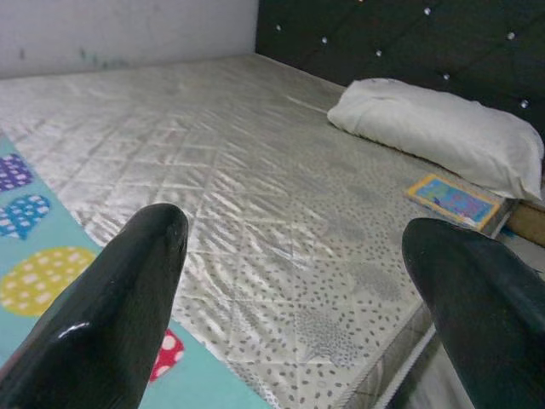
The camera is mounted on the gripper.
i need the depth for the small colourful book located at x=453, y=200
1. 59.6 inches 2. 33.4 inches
2.
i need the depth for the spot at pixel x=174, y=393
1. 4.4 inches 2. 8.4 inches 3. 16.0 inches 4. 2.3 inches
3.
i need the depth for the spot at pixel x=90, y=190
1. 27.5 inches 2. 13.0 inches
1.
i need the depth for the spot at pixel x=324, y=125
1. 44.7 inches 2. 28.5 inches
1.
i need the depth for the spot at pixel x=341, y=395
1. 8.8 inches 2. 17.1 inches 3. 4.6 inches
2.
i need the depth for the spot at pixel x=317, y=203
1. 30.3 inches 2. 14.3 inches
1.
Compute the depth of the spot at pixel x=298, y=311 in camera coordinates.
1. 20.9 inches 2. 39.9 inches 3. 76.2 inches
1.
